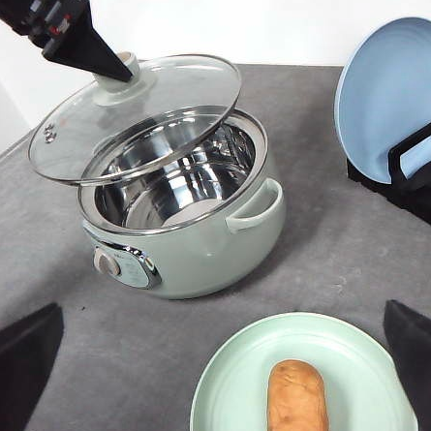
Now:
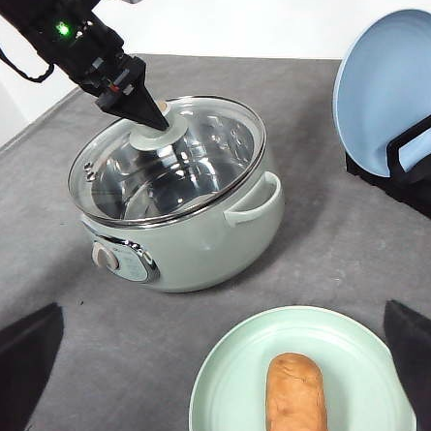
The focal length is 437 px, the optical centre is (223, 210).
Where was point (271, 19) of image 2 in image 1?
[273, 27]
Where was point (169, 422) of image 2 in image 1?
[169, 429]
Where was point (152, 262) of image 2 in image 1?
[154, 269]
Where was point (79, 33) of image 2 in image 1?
moved
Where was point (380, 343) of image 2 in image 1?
[381, 350]
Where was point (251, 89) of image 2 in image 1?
[252, 96]
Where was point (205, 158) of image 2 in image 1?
[207, 164]
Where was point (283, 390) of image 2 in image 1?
[284, 398]
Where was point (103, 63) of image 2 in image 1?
moved
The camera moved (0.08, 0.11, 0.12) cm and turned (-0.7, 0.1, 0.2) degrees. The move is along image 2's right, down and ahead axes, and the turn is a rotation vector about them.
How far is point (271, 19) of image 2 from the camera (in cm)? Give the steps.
Match in image 1: (273, 27)
Lens distortion: small
With the camera's turn undone = (273, 27) rotated by (0.7, -0.1, -0.2) degrees = (272, 21)
Parallax in y = 21 - 19 = 2 px, too small to triangulate
Depth ≈ 86.6 cm
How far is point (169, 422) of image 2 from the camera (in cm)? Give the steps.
Match in image 1: (169, 429)
Lens distortion: small
With the camera's turn undone = (169, 429) rotated by (0.7, -0.1, -0.2) degrees = (169, 423)
Parallax in y = 423 - 422 = 1 px, too small to triangulate
Depth ≈ 43.6 cm
